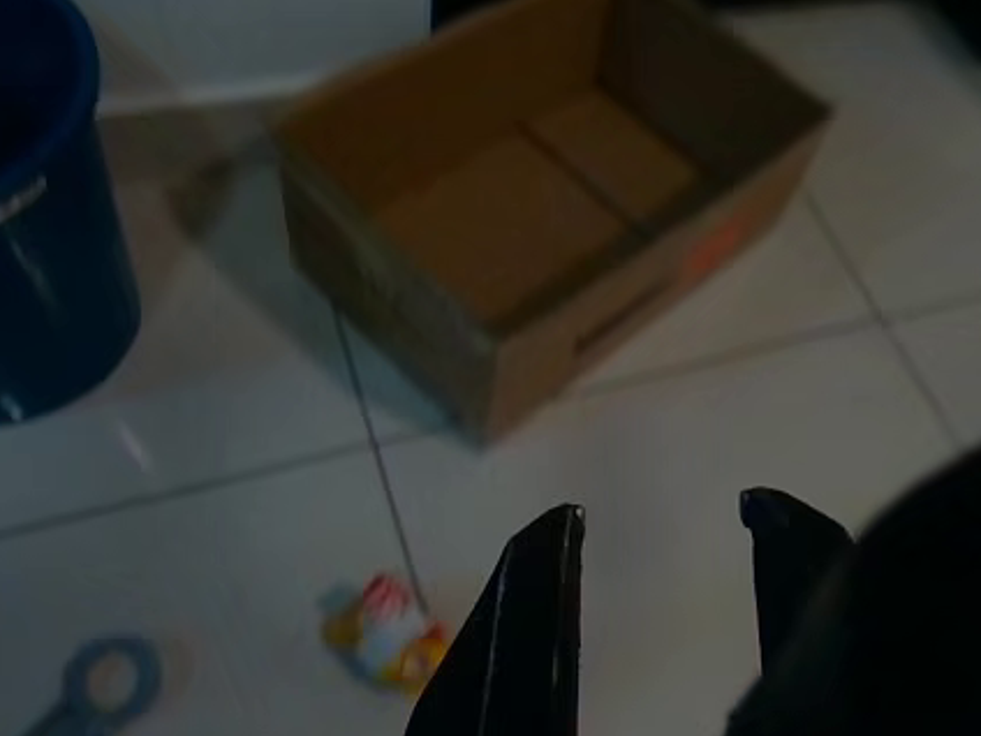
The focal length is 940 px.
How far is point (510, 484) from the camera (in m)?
0.866
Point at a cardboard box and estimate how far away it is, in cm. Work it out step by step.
Location: (551, 158)
Opposite edges: (346, 311), (716, 26)
Size in the image = √((716 − 346)² + (311 − 26)²) = 467 px
Real size ≈ 48.0 cm
Distance = focal length × real size / size in the image = 940 × 48.0 / 467 = 96.6 cm
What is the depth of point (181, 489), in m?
0.816
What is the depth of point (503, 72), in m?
0.976
